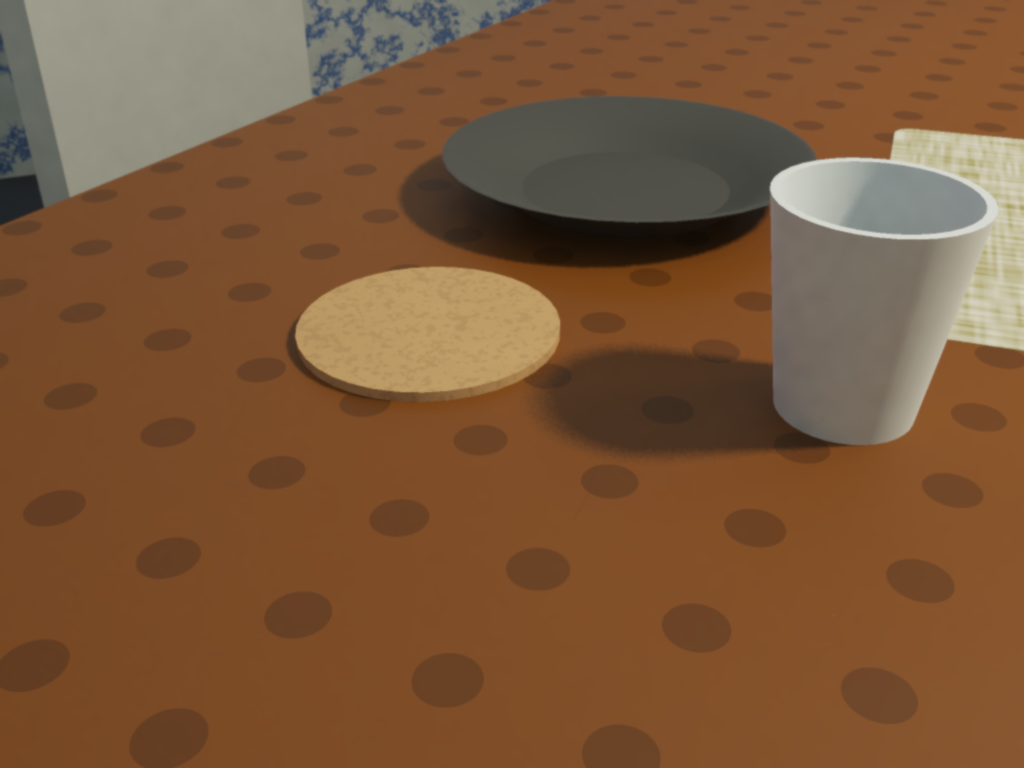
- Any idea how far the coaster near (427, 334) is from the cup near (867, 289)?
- approx. 16.8 cm
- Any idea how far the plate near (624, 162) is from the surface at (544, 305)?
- approx. 17.4 cm
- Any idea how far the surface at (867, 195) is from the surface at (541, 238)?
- approx. 17.3 cm
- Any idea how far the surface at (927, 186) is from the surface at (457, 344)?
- approx. 17.4 cm
